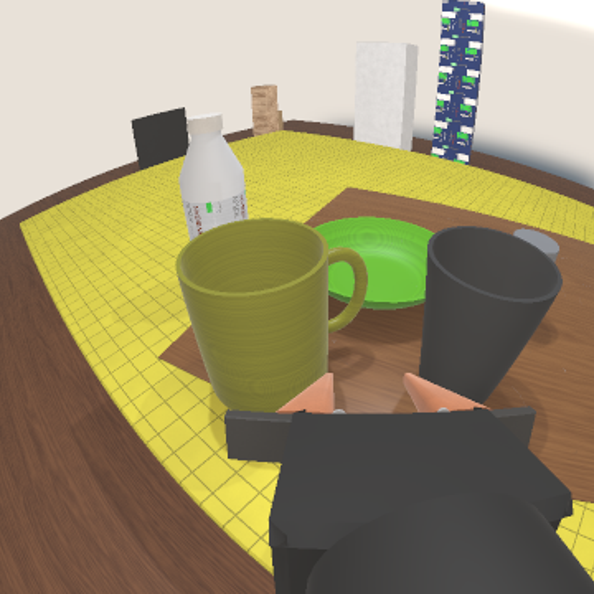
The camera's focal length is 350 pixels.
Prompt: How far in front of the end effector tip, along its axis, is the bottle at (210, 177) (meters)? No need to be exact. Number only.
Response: 0.10

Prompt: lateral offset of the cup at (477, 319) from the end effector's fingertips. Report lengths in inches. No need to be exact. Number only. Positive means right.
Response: 2

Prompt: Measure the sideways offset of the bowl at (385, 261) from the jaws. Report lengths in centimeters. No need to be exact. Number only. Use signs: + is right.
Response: 4

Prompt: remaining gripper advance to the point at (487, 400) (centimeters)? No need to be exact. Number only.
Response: 6

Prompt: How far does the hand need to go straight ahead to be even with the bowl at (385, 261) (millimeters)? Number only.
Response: 218

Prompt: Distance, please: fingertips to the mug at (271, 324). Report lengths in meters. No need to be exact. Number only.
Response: 0.06

